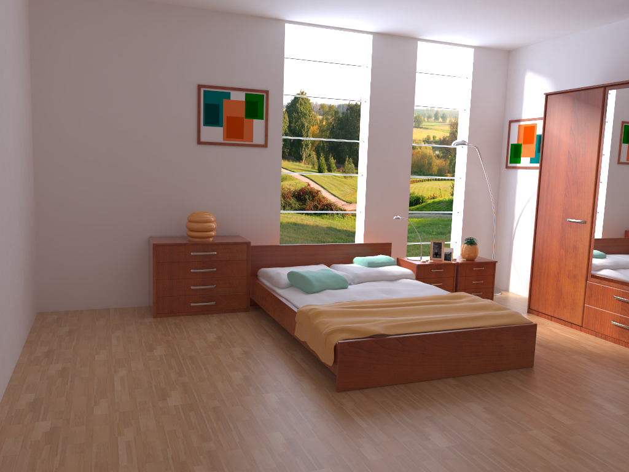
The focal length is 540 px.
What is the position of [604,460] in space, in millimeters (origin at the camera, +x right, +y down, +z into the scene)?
(1305, 1012, 2455)

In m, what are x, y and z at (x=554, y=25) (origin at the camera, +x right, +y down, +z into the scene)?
(2.14, -1.87, 4.84)

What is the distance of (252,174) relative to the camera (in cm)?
503

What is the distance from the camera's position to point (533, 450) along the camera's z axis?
2526mm

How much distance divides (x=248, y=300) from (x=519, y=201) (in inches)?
121

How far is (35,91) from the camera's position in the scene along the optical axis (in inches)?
170

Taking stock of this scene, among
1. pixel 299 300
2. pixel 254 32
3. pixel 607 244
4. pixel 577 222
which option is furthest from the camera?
pixel 254 32

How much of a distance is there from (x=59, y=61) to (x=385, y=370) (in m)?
3.48

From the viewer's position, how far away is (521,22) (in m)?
4.78

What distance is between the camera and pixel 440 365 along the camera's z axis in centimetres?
334

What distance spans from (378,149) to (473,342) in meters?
2.60

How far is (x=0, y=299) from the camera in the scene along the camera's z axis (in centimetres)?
288

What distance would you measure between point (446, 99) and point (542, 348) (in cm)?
452

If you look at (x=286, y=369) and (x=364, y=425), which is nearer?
(x=364, y=425)

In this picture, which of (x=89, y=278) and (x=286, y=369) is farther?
(x=89, y=278)

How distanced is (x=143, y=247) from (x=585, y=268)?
12.2 ft

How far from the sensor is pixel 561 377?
3.46 meters

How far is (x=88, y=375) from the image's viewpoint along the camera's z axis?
3.23 metres

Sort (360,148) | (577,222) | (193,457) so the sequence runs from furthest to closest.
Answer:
1. (360,148)
2. (577,222)
3. (193,457)

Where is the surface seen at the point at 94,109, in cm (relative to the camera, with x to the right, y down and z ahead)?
(-181, -104, 448)

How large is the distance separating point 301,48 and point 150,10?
2.97m

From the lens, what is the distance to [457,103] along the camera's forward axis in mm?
7612

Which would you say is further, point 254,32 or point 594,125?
point 254,32
